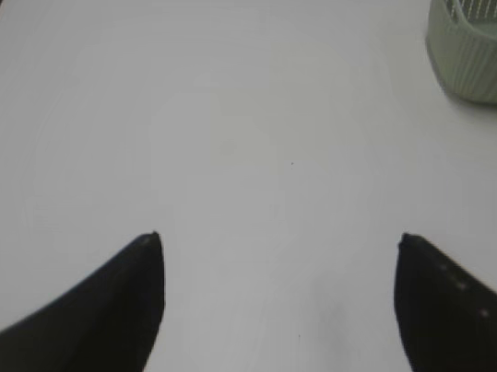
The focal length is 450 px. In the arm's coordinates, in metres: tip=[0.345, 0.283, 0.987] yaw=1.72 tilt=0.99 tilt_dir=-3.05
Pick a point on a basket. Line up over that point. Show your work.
Basket: pixel (491, 68)
Going straight down, the gripper lands: below the picture
Offset right in the picture ~ 0.218 m
Offset up in the picture ~ 0.270 m
Picture right, in the arm's axes = (cos(yaw), sin(yaw)) = (cos(1.72), sin(1.72)) = (-0.149, 0.989)
Picture up, in the arm's axes = (-sin(yaw), cos(yaw)) = (-0.989, -0.149)
Move = offset right * picture right + offset up * picture up = 0.218 * (-0.149, 0.989) + 0.270 * (-0.989, -0.149) = (-0.300, 0.175) m
New position = tip + move = (0.345, 0.283) + (-0.300, 0.175) = (0.045, 0.458) m
Distance to move = sqrt((-0.300)**2 + 0.175**2) = 0.347 m
Already lined up (within 0.02 m)? 0.347 >= 0.02, so no
